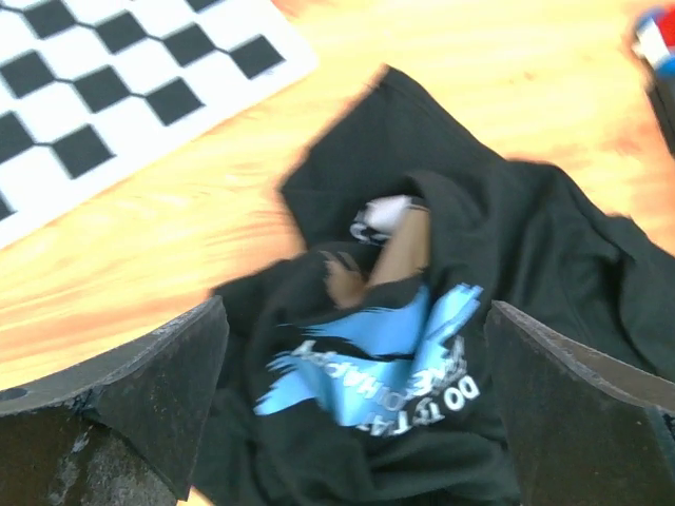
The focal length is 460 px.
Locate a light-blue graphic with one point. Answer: (380, 348)
